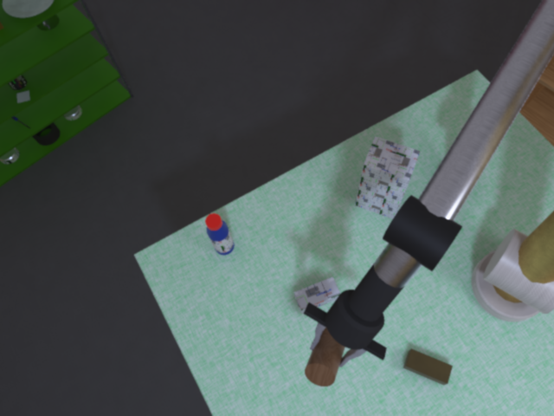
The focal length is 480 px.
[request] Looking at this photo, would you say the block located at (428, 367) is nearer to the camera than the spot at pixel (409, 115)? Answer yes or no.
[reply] yes
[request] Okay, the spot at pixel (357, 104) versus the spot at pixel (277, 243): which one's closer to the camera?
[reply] the spot at pixel (277, 243)
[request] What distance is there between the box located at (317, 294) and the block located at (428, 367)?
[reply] 24.4 cm
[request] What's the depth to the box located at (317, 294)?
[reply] 93.4 cm
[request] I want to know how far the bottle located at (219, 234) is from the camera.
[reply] 92.1 cm
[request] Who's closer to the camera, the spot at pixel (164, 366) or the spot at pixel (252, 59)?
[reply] the spot at pixel (164, 366)
